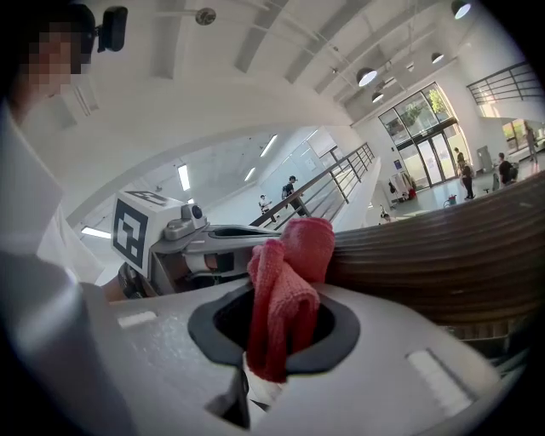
Query: Of the two, the cloth at (285,290) and pixel (262,174), which one is farther back?
Result: pixel (262,174)
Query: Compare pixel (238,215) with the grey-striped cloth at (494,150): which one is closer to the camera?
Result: grey-striped cloth not visible
Query: What's the distance to pixel (197,192) from the camera position? Report lengths in m. Digits only.
Result: 5.5
Query: What's the spatial distance between pixel (267,121) and pixel (306,318)? Report lengths in m. Digits only.
Result: 2.3
